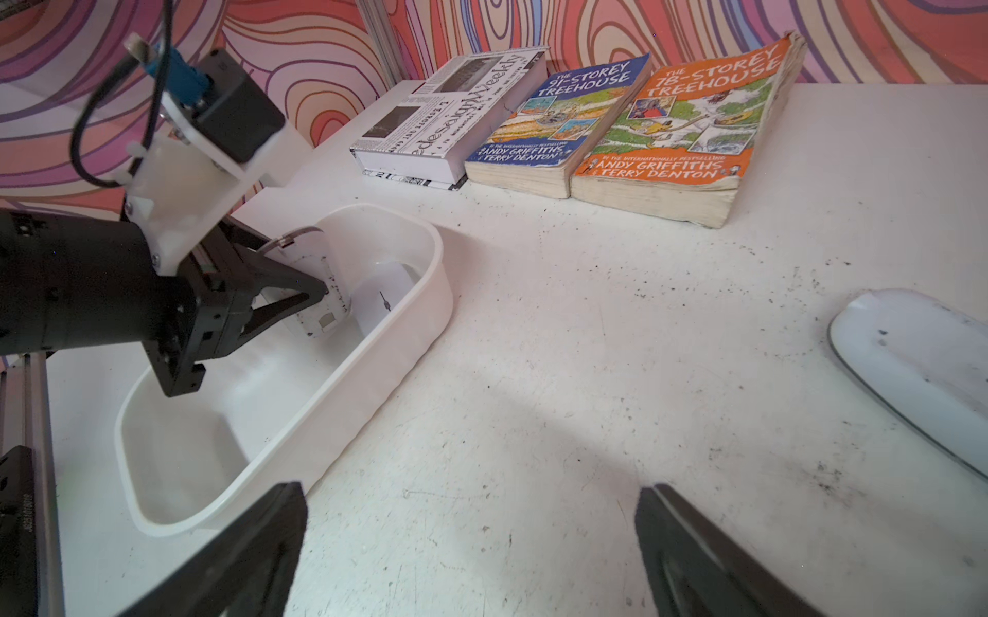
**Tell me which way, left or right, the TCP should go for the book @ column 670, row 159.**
right

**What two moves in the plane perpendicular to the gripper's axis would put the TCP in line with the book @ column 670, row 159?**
right: 16.1cm / up: 6.2cm

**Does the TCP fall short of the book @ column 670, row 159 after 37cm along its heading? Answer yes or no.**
no

